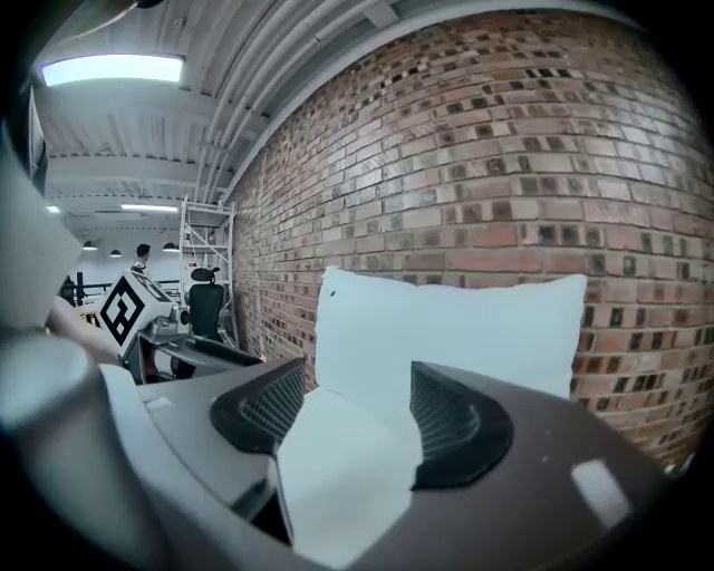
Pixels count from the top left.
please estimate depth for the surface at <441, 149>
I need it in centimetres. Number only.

39.1

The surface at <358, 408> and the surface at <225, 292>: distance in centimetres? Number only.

224.8

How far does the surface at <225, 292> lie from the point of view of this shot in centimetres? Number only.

184.4

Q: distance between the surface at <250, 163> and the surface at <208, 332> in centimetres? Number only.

181.9

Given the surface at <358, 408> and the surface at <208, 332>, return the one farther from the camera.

surface at <208, 332>

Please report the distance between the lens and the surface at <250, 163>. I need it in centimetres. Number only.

147.2

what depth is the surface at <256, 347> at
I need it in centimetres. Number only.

139.2

